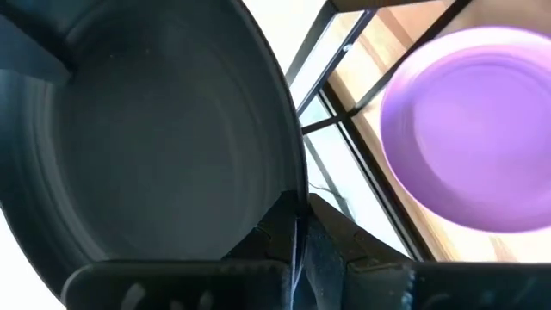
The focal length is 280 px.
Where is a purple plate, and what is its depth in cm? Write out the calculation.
Position in the image: (466, 114)
Opposite edges: (465, 30), (465, 226)
Size in pixels = 226 − 30 = 196 px
Physical size ≈ 19.5 cm
Distance from the camera = focal length × physical size ÷ size in pixels = 280 × 19.5 ÷ 196 = 27.9 cm
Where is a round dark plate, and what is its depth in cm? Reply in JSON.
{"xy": [151, 159], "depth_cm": 15.0}
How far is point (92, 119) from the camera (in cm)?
15.8
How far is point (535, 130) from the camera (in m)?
0.237
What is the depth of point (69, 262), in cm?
16.6
